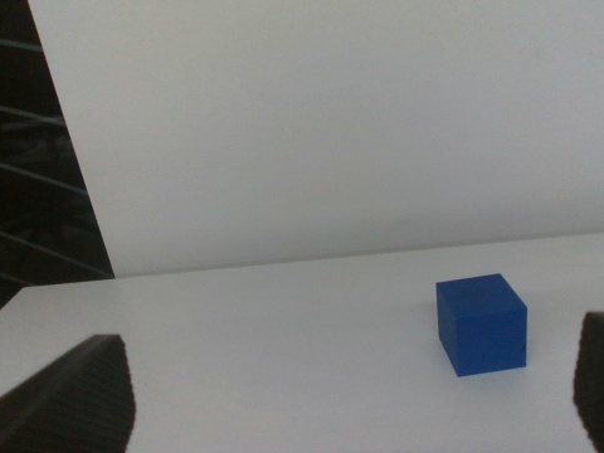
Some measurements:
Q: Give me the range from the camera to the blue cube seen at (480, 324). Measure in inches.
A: Approximately 15.1 in
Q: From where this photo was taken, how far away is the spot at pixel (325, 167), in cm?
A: Approximately 59.0 cm
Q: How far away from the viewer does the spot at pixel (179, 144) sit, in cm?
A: Approximately 58.7 cm
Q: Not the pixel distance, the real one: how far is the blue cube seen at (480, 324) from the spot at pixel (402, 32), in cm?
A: Approximately 29.5 cm
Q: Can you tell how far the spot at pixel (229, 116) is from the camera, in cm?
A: Approximately 57.3 cm
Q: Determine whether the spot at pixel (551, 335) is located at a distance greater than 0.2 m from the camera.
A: Yes
